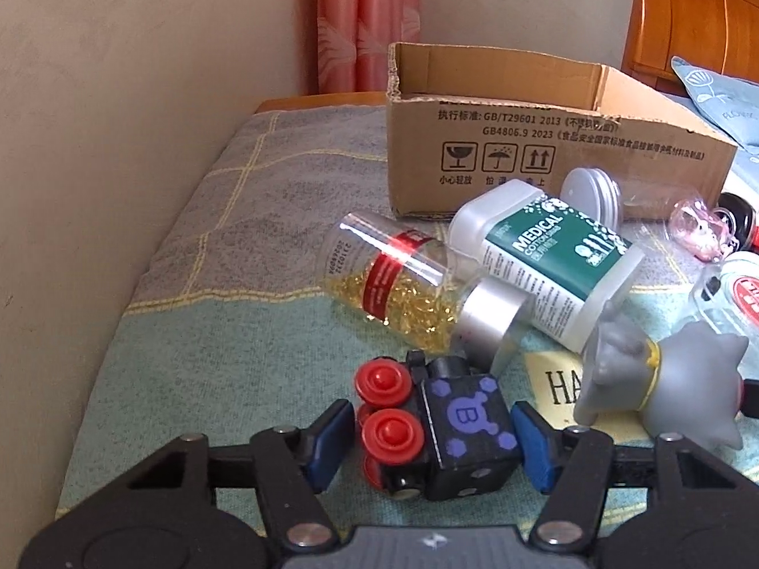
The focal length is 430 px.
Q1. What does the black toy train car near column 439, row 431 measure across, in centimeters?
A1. 4.7 cm.

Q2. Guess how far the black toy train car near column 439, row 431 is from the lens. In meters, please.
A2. 0.125 m.

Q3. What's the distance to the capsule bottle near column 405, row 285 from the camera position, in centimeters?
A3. 16.6 cm.

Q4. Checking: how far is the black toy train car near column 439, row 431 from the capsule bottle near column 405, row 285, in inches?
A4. 2.5 in.

